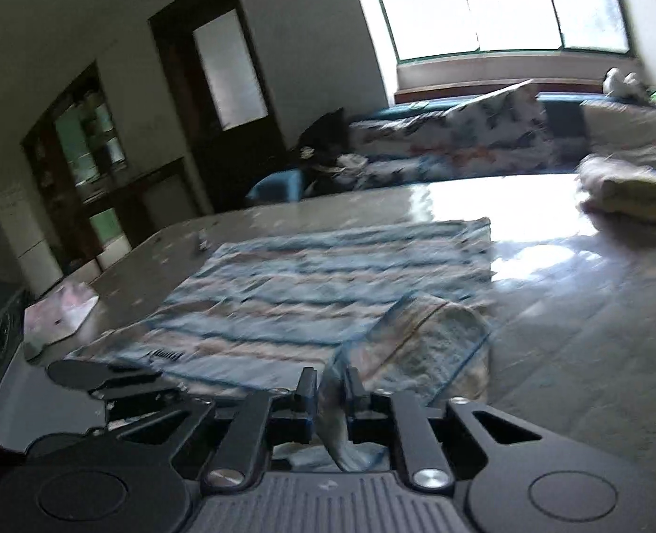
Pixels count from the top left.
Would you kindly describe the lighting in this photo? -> The room is rather dim, with bright daylight coming in from the upper right and reflecting off the tabletop.
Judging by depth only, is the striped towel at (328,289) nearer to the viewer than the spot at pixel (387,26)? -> Yep
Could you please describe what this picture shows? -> A black gripper is in front of a partly folded, striped blue and beige cloth on a shiny table, with a cushioned sofa, a window and a dark door in the background.
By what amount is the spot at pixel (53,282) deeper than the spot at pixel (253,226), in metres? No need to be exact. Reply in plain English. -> Around 3.2 m, I think.
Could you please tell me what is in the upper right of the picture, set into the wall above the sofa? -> A bright window
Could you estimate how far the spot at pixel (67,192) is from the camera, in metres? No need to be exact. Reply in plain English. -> About 4.0 m from the camera.
